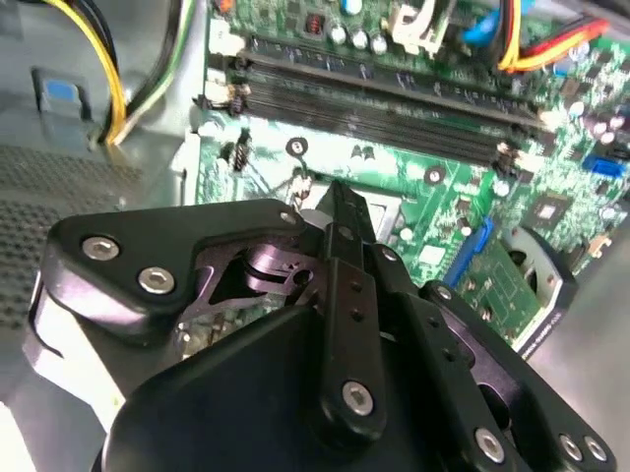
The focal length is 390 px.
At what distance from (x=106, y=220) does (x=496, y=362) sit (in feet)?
0.33

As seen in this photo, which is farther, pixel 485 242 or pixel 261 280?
pixel 485 242

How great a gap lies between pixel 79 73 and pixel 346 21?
132 mm

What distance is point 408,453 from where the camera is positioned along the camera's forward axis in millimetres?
68

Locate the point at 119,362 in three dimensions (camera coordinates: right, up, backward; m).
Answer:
(-0.033, -0.022, -0.066)

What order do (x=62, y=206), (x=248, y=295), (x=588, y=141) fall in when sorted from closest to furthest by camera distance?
(x=248, y=295)
(x=62, y=206)
(x=588, y=141)

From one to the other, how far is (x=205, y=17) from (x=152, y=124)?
6.2cm

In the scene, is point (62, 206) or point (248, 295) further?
point (62, 206)

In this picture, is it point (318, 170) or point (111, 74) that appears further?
point (318, 170)

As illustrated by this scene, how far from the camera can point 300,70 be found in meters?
0.17

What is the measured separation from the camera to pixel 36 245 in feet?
0.41

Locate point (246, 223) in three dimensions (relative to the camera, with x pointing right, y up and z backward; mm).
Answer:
(-18, 2, -102)

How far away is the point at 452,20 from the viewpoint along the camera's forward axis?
158mm

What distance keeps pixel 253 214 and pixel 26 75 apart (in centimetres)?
16.6

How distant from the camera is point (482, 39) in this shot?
14.6 centimetres

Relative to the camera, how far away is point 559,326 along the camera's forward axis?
0.27 metres

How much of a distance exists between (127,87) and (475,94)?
0.545ft

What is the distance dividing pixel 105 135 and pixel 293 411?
0.547 feet

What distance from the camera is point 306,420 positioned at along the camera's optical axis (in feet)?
0.21

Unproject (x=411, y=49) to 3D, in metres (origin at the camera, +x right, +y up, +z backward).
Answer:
(0.039, 0.073, -0.155)

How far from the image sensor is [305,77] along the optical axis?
175 mm

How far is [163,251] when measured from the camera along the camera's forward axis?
7.9cm

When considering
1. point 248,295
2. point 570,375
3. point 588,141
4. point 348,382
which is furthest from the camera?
point 570,375
